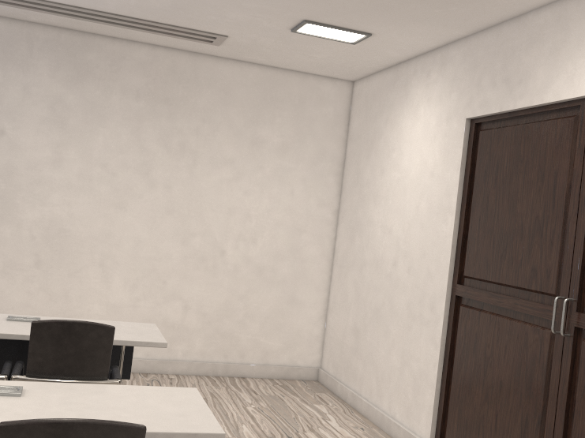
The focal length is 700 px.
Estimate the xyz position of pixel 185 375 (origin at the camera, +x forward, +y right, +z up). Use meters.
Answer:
(6.39, -0.97, -1.42)

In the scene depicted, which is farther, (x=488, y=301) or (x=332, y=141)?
(x=332, y=141)

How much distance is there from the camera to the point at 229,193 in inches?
256

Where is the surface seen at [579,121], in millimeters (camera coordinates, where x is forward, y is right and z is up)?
(3722, 1533, 522)

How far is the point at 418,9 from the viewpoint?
4.41 meters

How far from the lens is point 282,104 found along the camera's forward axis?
21.7ft

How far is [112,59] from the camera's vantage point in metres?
6.14

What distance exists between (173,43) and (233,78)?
66 cm

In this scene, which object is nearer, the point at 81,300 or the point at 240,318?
the point at 81,300

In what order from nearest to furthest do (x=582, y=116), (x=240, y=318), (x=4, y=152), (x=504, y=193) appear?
(x=582, y=116), (x=504, y=193), (x=4, y=152), (x=240, y=318)

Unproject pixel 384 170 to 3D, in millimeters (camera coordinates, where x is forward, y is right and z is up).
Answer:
(5915, 782, 408)

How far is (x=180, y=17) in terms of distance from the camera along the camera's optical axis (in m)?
5.24

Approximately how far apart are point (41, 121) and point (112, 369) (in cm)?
310

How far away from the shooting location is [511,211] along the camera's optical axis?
4.23m

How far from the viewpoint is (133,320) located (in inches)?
247

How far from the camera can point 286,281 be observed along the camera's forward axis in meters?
6.69

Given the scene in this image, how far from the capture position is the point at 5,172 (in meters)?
5.91

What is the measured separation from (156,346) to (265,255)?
9.56 feet

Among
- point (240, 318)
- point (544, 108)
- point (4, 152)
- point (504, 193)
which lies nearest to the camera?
point (544, 108)

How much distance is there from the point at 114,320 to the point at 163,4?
2.81 metres

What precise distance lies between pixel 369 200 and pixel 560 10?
260 cm

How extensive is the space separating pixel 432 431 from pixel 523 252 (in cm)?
147
